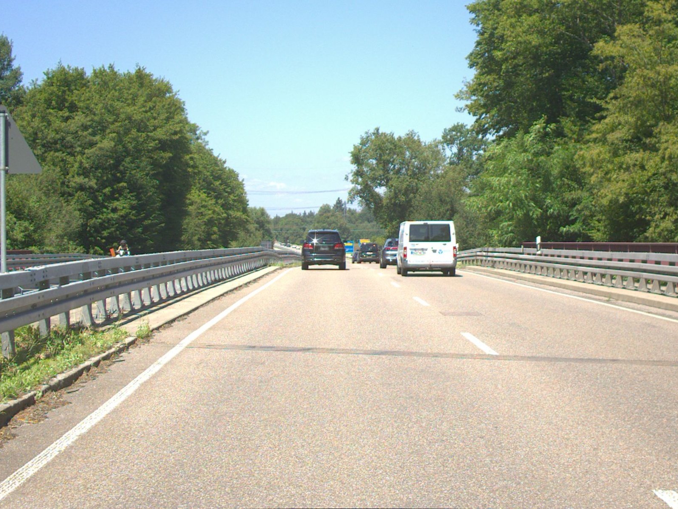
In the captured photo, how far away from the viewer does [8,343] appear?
15.5 meters

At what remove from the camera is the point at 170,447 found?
9.63 meters

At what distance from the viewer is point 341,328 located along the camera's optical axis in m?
19.4

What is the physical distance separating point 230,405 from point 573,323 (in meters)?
9.83

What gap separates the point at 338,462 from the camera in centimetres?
889

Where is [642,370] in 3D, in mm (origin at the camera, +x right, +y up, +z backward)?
(2908, -1106, -13912)

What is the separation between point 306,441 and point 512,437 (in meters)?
1.41

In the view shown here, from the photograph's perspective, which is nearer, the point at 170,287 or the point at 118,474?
the point at 118,474

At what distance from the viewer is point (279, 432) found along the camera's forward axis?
33.2ft

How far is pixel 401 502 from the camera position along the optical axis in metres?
7.65

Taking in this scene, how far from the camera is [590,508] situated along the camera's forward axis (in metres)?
7.49

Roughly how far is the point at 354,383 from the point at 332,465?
14.4ft

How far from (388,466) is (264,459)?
80cm

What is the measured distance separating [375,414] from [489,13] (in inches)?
2273

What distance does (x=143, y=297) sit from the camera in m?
24.4

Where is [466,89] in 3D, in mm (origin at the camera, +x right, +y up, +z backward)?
(6545, 8379, -74309)

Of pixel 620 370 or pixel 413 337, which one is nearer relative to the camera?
pixel 620 370

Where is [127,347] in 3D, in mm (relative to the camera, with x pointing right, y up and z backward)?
(-2357, -1024, -16206)

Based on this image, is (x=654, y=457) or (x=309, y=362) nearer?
(x=654, y=457)

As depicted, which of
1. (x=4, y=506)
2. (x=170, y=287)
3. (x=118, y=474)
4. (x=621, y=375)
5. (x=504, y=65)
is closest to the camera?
(x=4, y=506)

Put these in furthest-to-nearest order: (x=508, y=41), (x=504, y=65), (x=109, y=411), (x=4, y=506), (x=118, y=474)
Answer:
(x=504, y=65), (x=508, y=41), (x=109, y=411), (x=118, y=474), (x=4, y=506)

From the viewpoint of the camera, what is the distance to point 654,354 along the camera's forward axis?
51.1 feet

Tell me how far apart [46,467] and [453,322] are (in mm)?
12561
